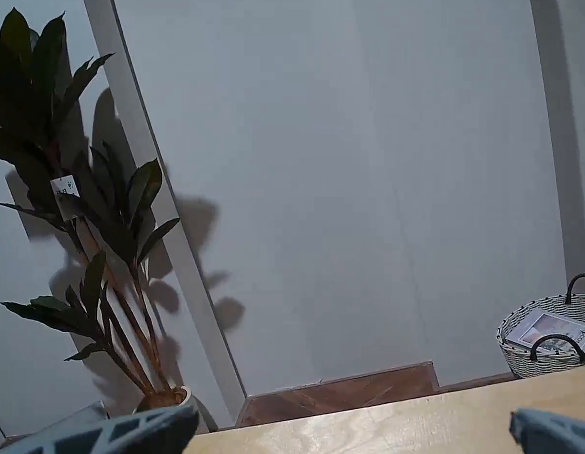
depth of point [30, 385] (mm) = 2120
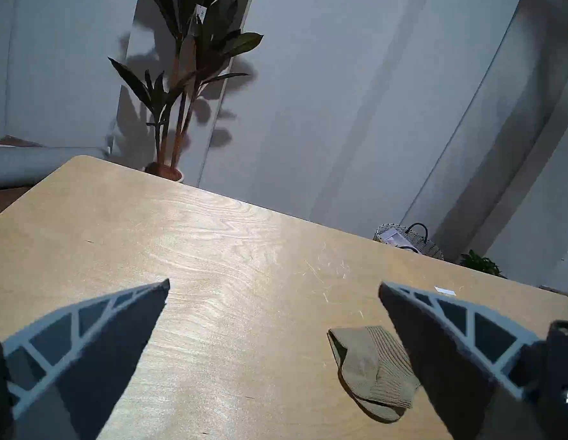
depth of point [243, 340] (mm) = 318
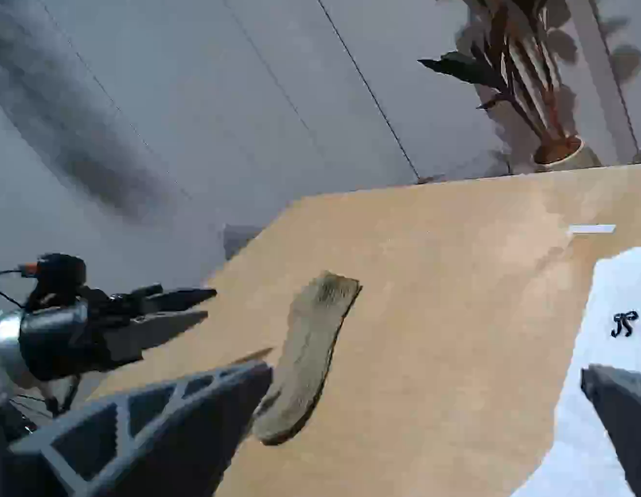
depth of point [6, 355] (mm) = 443
